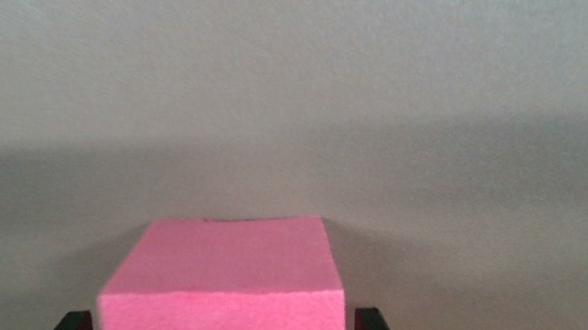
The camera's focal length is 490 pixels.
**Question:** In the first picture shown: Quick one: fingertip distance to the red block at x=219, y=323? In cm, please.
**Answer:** about 4.4 cm

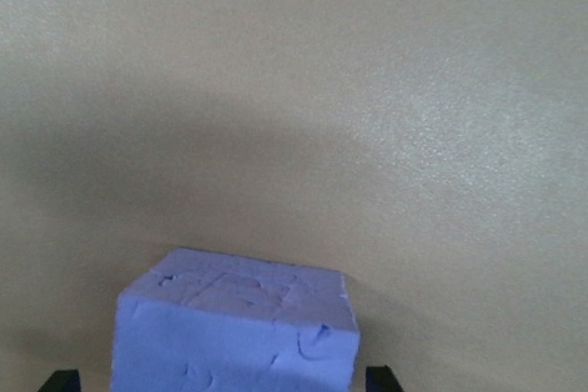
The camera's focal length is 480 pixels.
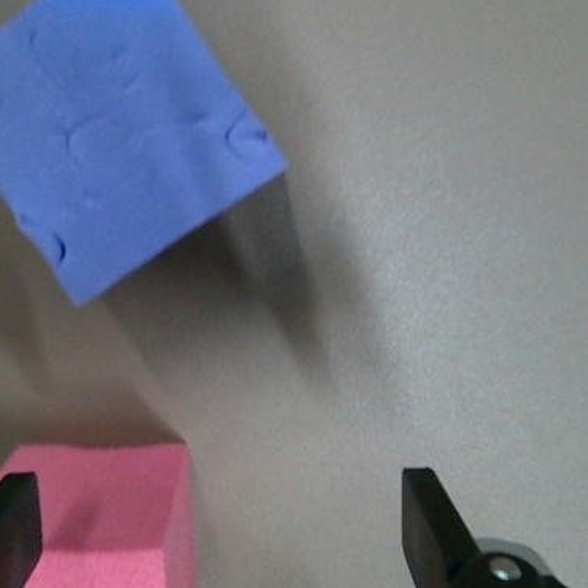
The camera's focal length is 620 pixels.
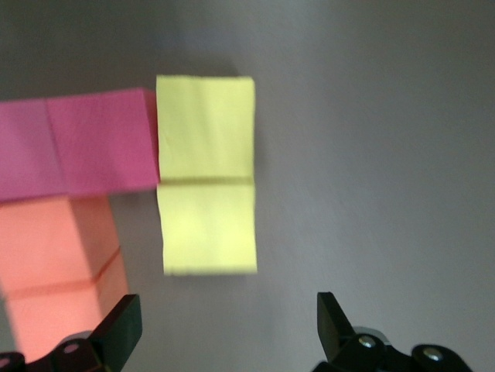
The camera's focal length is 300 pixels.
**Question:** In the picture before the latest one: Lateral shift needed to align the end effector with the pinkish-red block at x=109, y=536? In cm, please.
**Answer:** left 3.0 cm

